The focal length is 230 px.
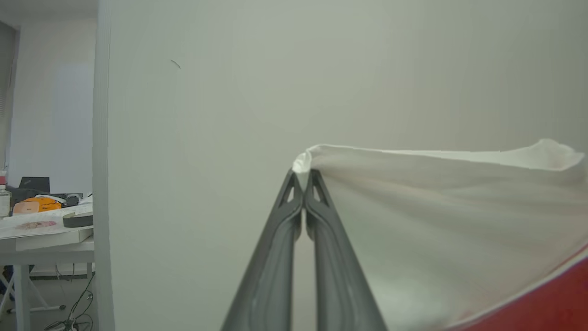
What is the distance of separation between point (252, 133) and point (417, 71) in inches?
11.78

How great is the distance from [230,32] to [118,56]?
201mm

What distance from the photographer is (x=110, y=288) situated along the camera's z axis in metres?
0.259

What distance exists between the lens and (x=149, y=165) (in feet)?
1.228

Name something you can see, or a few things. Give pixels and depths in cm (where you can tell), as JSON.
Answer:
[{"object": "pale wall", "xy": [275, 92], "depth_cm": 36.4}, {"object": "white desk", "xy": [55, 258]}]

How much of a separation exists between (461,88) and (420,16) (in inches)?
5.60

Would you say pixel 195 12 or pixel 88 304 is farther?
pixel 88 304

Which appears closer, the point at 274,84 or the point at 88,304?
the point at 274,84

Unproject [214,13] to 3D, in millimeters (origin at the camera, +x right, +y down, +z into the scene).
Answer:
(-132, -242, 370)

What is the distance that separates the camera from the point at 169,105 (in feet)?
1.219

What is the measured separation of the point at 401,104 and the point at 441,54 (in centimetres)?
11.2

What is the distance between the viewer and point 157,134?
0.373 meters

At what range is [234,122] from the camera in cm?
36.8

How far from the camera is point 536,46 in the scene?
395 mm

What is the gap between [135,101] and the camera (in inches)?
14.79

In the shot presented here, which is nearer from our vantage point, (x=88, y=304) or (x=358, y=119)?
(x=358, y=119)

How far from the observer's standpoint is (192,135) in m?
0.370

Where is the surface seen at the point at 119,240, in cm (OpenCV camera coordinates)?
(-28.0, 13.2, 35.3)
